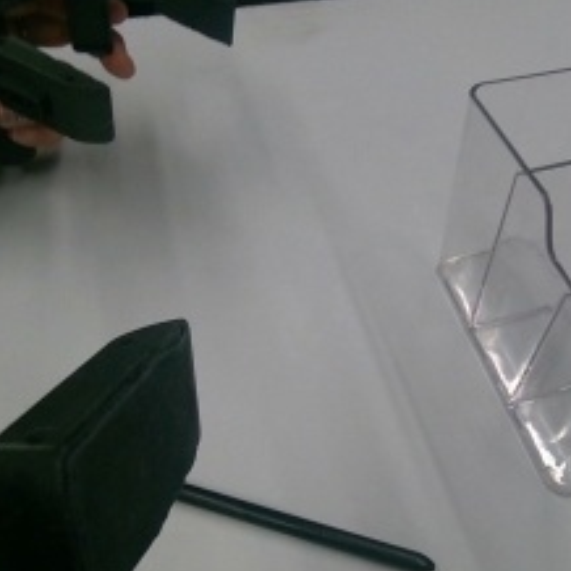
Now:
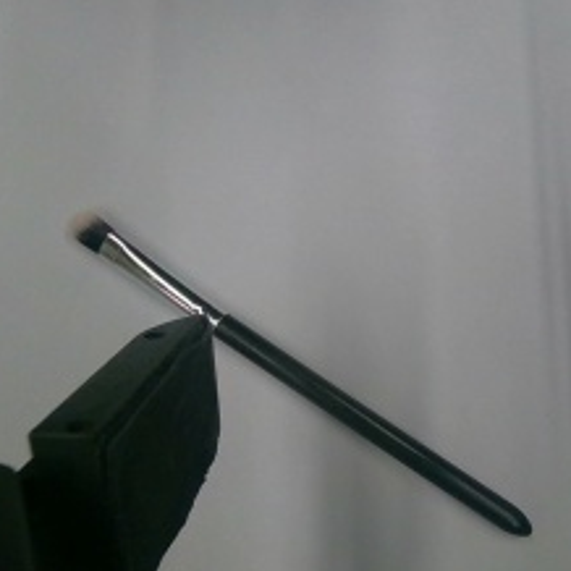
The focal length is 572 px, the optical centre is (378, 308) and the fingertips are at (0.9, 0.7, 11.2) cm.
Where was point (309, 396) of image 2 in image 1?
[248, 520]
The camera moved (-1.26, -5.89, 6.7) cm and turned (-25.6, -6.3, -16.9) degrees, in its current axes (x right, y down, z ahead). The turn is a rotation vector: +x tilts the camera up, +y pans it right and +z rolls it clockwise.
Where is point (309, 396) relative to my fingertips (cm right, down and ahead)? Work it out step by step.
In image 1: (248, 520)
Lens distortion: small
With the camera's turn undone = (248, 520) rotated by (25.6, 6.3, 16.9) degrees = (302, 223)
Shift in y = 223 - 396 = -173 px
Pixels from centre = 223 - 308 = -85 px
Depth = (focal length * move down - pixels from centre * move ahead) / shift = (572 * (-5.89) - (-85) * 6.7) / (-173) = (-3369.08 - (-569.5)) / (-173) = -2799.58 / (-173) = 16.2 cm
Right of the camera = (x - centre x) * depth / focal length = (309 - 378) * 16.2 / 572 = -2.0 cm
Down from the camera = (y - centre y) * depth / focal length = (396 - 308) * 16.2 / 572 = 2.5 cm
From the fingertips = (right, down, depth) - fingertips = (-2.0, 2.5, 16.2) - (0.9, 0.7, 11.2) = (-2.9, 1.8, 5.0) cm
Between the fingers? no
